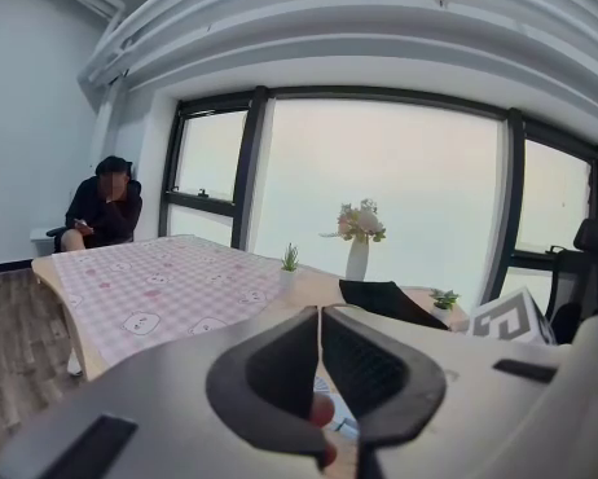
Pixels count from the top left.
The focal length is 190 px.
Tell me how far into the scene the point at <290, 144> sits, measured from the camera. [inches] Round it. about 48 in
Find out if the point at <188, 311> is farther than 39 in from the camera no
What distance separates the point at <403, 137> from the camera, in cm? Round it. about 95 cm
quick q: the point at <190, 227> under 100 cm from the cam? no
